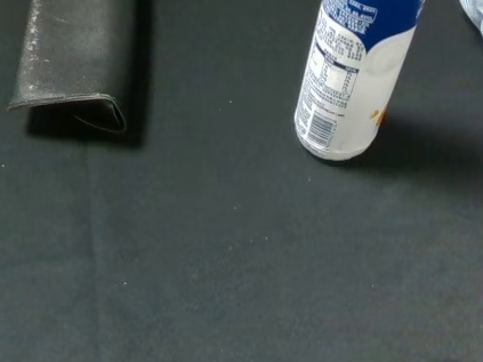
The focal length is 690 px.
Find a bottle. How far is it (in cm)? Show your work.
Position in the image: (356, 56)
Endpoints: (314, 28), (403, 61)
Size in the image = sqrt((403 - 314)^2 + (61 - 28)^2) = 95 px
True size ≈ 4.9 cm
Distance from the camera = focal length * true size / size in the image = 690 * 4.9 / 95 = 35.6 cm
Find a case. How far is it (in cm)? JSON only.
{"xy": [77, 33], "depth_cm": 43.3}
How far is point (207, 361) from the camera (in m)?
0.365
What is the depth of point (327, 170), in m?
0.427
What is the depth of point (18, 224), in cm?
40.5
